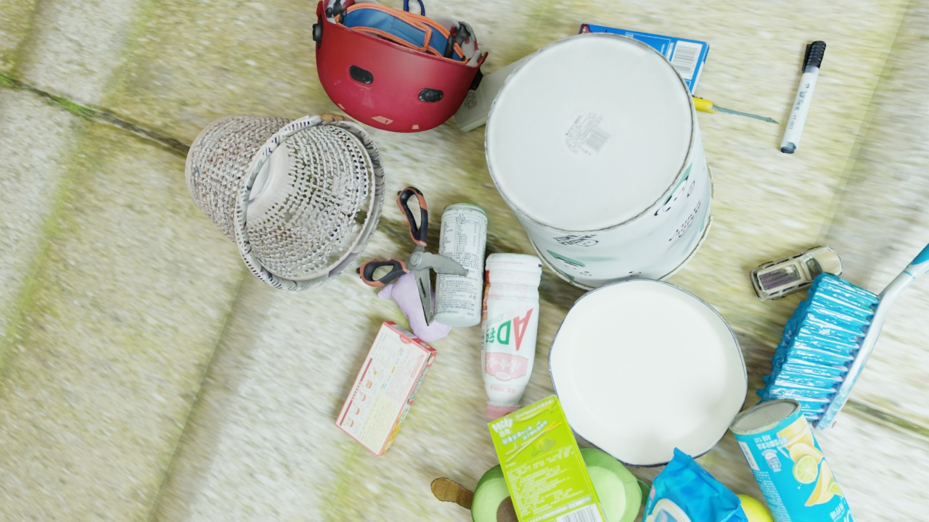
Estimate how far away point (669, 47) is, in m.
0.796
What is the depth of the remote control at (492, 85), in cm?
85.5
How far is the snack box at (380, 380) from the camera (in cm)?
84.9
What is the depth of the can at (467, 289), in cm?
82.1
